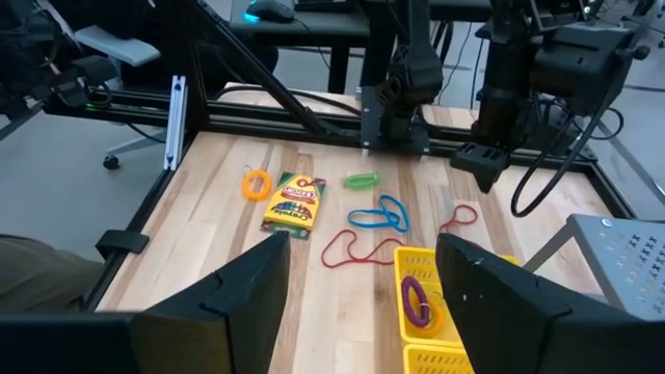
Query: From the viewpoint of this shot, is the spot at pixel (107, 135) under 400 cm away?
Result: yes
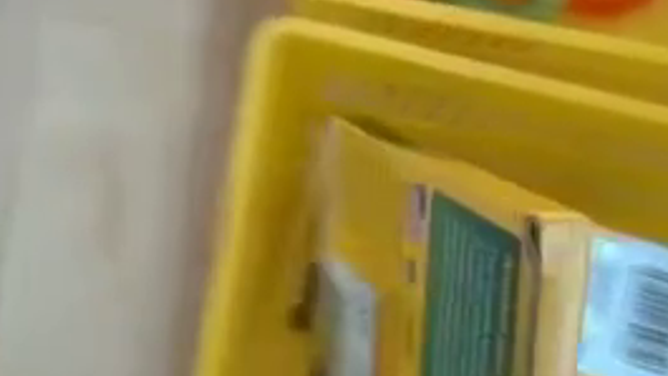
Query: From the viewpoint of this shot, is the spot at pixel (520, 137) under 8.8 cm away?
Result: no
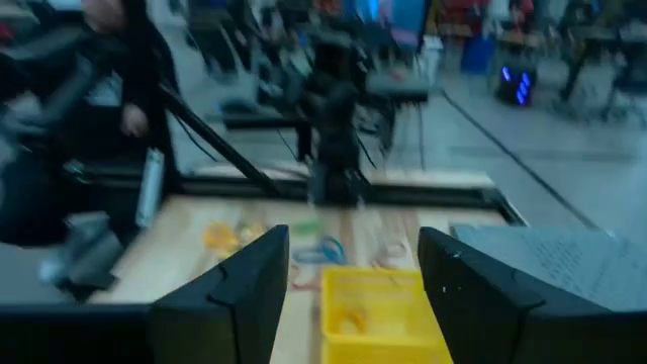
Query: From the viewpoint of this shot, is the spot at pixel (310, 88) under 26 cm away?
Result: no
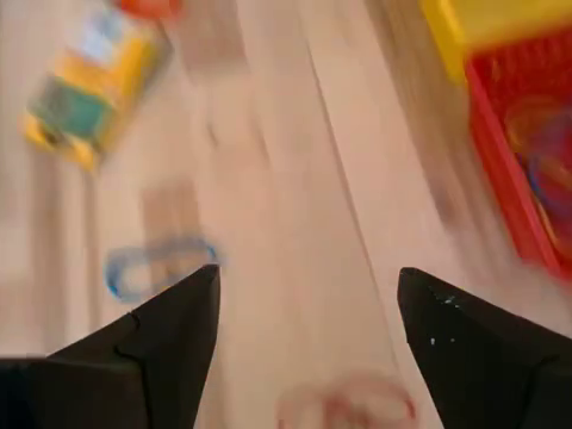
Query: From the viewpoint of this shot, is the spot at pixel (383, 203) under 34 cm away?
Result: yes
